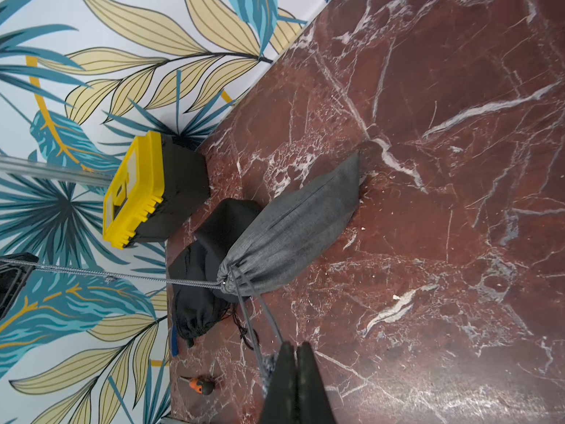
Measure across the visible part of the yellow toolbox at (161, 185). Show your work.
Actual span ≈ 33.6 cm
Endpoints: (129, 244), (183, 146)
Apparent span = √((183 − 129)² + (244 − 146)²) = 112 px
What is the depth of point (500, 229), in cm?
27.1
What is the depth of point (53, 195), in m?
0.75
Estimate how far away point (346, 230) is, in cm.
39.8
